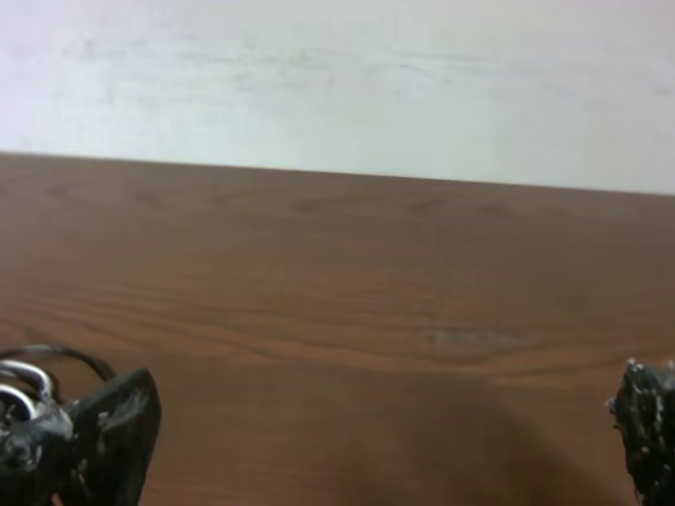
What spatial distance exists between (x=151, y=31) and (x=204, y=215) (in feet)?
0.804

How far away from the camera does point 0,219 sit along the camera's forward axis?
52.7 cm

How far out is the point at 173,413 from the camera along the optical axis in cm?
29.9

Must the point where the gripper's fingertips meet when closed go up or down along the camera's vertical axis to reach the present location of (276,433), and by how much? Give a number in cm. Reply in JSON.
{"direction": "down", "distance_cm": 7.6}

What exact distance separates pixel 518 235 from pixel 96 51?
562 millimetres

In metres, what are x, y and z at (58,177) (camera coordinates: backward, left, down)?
(-0.624, 0.361, -0.098)

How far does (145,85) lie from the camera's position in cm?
60.9

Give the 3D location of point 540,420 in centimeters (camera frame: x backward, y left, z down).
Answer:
(-28.1, -13.0, 10.8)

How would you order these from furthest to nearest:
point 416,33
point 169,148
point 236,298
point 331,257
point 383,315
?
point 169,148 > point 416,33 > point 331,257 > point 236,298 > point 383,315

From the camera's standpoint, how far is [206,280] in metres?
0.421

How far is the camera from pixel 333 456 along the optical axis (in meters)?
0.268

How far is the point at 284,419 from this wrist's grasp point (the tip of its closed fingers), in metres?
0.214

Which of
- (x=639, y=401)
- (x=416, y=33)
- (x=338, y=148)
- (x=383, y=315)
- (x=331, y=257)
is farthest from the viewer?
(x=338, y=148)

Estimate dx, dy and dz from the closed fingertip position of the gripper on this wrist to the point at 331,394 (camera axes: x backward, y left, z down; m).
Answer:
(-0.213, 0.012, 0.060)

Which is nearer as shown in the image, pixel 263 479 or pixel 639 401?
pixel 639 401

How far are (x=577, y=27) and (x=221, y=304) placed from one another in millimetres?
484

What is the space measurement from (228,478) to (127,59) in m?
0.538

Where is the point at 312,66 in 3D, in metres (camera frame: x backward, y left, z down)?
(-0.562, 0.029, -0.228)

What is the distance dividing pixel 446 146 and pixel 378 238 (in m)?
0.192

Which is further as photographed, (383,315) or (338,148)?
(338,148)

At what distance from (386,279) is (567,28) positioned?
0.360 metres

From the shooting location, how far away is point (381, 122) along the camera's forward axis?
58.3cm

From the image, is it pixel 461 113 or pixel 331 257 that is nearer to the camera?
pixel 331 257

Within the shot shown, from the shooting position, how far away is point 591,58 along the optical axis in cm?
50.3

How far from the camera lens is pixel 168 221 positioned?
1.699 ft

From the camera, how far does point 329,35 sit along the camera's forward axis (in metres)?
0.540

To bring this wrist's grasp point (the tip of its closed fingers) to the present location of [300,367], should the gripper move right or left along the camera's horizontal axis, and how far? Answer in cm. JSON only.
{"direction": "left", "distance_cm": 3.4}
